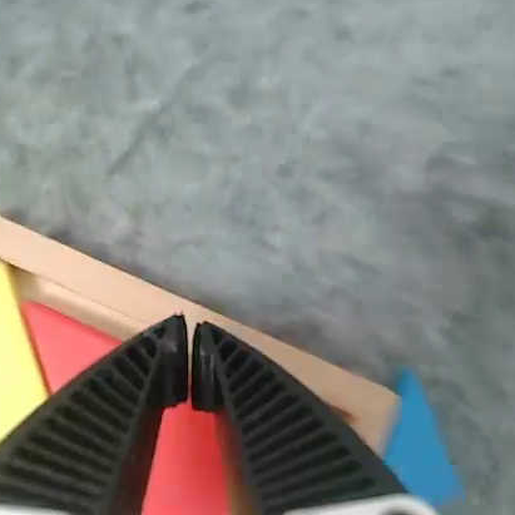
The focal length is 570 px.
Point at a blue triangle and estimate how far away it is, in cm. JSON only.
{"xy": [417, 457], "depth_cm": 15.3}
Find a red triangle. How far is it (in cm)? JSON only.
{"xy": [187, 489], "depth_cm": 14.5}
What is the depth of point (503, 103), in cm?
17.7
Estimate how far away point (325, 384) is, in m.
0.151
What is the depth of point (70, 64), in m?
0.167
